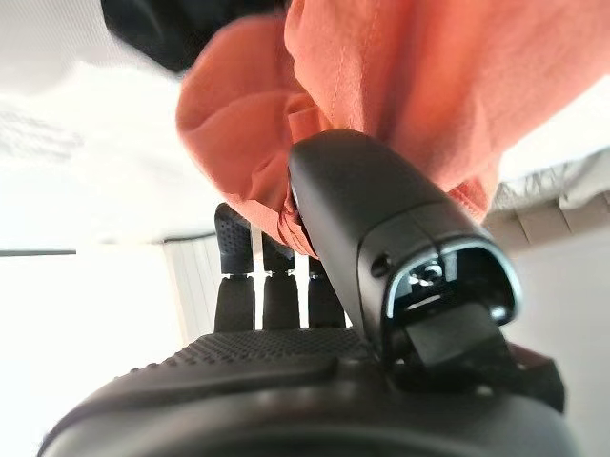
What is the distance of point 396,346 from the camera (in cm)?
5.4

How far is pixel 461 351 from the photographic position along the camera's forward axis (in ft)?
0.16

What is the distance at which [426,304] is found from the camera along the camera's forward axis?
0.05m

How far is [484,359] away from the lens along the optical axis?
0.155 feet

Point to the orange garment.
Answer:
[381,85]
